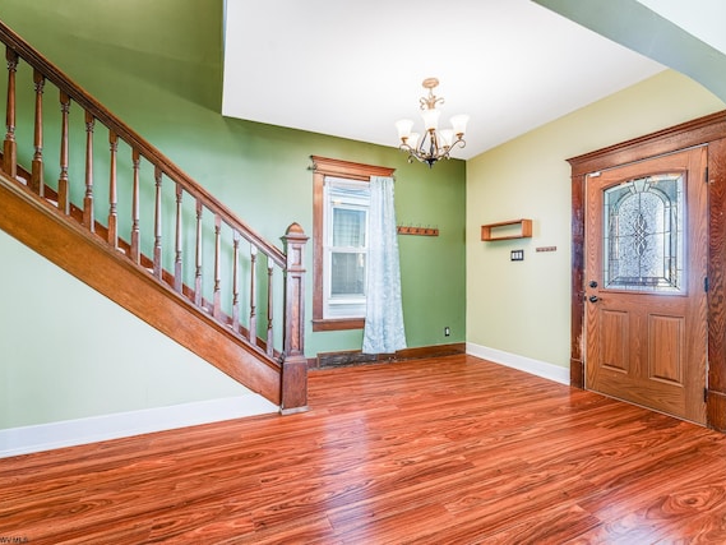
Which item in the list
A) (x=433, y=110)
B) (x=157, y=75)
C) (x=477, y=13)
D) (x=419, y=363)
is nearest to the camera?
(x=477, y=13)

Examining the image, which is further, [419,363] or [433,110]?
[419,363]

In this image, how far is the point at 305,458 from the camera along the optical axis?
206 centimetres

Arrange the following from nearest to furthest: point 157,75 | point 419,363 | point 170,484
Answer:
point 170,484 < point 157,75 < point 419,363

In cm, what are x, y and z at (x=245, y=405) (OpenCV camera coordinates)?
(-87, 98, 262)

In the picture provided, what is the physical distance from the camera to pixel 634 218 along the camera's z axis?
3051mm

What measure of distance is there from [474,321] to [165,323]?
3.69 m

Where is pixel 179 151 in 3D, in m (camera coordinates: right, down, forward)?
(-1.78, -1.17, 3.42)

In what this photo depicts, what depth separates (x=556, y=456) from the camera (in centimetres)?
213

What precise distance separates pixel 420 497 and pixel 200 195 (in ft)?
7.48

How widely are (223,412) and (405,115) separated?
303 cm

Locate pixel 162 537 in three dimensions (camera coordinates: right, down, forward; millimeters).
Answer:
(-810, 1070, 1428)

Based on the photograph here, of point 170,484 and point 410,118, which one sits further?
point 410,118

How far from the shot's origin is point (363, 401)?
3001 mm

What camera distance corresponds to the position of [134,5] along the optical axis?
331 centimetres

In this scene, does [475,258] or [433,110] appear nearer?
[433,110]

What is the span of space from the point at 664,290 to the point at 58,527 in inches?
156

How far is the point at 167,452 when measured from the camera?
210 cm

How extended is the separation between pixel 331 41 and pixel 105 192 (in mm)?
2365

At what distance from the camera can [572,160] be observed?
3.46m

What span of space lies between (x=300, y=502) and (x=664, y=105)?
3752 millimetres

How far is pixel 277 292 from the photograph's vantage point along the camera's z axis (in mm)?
3848

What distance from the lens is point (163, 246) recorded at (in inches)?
130
